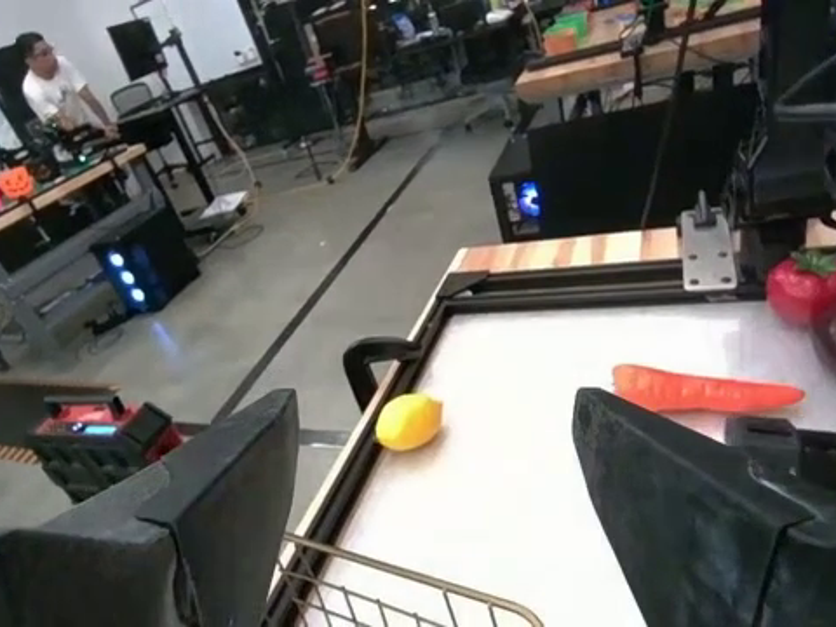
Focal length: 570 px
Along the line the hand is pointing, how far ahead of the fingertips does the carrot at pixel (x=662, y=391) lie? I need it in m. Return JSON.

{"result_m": 0.340}

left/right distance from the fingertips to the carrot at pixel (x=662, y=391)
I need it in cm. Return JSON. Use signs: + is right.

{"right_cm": 23.0}

